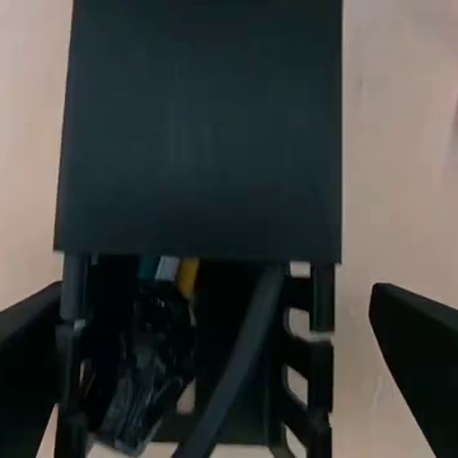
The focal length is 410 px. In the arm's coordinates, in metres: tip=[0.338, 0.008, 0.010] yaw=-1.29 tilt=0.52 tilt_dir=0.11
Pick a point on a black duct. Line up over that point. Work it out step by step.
Black duct: at (200, 127)
Where the gripper would land: (228, 305)
Gap right in the picture: about -0.012 m
Gap up in the picture: about 0.031 m
Picture right, in the arm's axes = (cos(yaw), sin(yaw)) = (cos(-1.29), sin(-1.29)) = (0.277, -0.961)
Picture up, in the arm's axes = (-sin(yaw), cos(yaw)) = (0.961, 0.277)
Move = gap right * picture right + gap up * picture up = -0.012 * (0.277, -0.961) + 0.031 * (0.961, 0.277) = (0.026, 0.020) m
Goal = tip + move = (0.338, 0.008) + (0.026, 0.020) = (0.364, 0.028) m
Length of the move = sqrt(0.026^2 + 0.020^2) = 0.033 m
Lined up before the move (within 0.02 m)? 0.033 >= 0.02, so no
